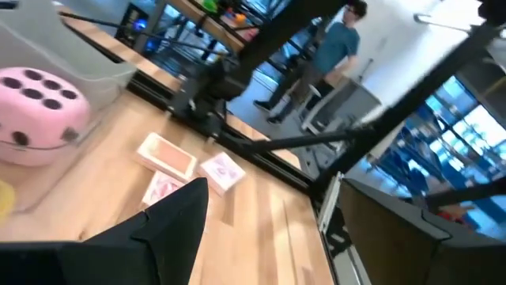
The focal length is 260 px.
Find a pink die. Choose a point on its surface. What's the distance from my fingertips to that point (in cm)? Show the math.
Where the fingertips would meet: pixel (278, 189), depth: about 11.0 cm
Pink die: pixel (44, 107), depth: about 25.8 cm
Forward = object depth - fingertip depth = 25.8 - 11.0 = 14.8 cm
Right of the fingertips: about -22.4 cm
Down from the fingertips: about -5.7 cm
Distance = sqrt(forward^2 + right^2 + down^2) = sqrt(14.8^2 + (-22.4)^2 + (-5.7)^2) = 27.4 cm
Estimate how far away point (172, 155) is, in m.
0.435
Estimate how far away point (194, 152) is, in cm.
51.1
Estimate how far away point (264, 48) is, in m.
0.466
